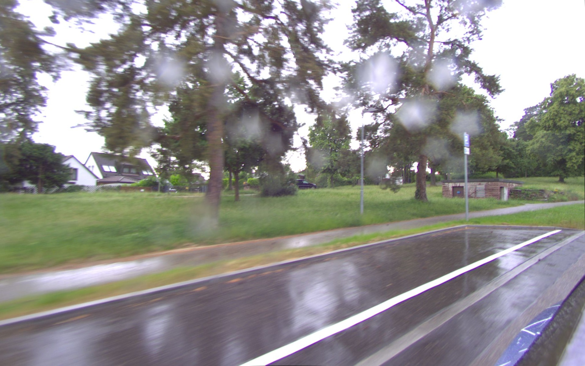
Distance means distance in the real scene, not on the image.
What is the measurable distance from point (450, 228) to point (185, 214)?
36.2 feet

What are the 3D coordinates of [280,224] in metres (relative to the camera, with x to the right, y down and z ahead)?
(-0.24, 1.34, 9.26)

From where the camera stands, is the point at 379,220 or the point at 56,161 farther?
the point at 56,161

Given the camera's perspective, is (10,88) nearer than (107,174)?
Yes

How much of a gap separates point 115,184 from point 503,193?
43.8 metres

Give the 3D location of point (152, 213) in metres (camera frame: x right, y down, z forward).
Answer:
(-6.59, 1.60, 14.65)

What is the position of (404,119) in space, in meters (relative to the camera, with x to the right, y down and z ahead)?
(4.42, -2.20, 11.56)

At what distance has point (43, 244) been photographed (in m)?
6.37

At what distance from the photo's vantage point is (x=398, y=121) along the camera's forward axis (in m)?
11.7

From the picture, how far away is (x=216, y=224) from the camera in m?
9.32

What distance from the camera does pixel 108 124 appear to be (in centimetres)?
828

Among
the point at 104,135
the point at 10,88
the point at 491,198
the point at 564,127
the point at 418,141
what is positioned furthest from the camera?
the point at 564,127

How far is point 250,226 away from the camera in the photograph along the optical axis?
32.1 feet

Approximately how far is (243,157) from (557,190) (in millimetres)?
23880

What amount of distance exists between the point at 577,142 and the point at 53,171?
6571 cm

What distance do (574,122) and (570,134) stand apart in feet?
5.31

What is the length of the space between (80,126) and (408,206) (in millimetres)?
14652

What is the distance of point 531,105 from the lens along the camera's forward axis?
77.0 m

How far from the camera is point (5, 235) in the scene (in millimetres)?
7356

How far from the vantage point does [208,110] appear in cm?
872

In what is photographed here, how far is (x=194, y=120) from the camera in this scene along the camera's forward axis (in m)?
10.4

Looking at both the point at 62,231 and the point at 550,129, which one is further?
the point at 550,129

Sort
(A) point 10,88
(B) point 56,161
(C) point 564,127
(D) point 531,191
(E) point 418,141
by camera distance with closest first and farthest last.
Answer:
(E) point 418,141
(A) point 10,88
(D) point 531,191
(B) point 56,161
(C) point 564,127
